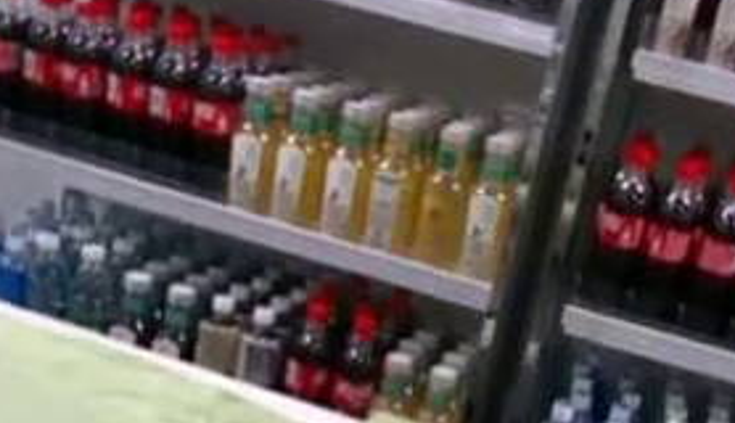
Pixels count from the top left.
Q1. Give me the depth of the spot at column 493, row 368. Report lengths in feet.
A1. That's 3.8 feet.

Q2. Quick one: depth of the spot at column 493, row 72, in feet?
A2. The spot at column 493, row 72 sits about 4.9 feet away.

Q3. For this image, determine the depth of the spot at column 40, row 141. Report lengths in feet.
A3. I'd estimate 4.8 feet.

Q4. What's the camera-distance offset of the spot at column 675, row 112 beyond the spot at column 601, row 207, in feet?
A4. It's 0.7 feet farther away.

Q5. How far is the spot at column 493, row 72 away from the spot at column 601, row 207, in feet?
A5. I get 1.4 feet.

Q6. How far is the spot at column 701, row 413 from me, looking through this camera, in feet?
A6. Roughly 4.2 feet.

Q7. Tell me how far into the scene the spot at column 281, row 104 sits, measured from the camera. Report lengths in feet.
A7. Close to 4.4 feet.

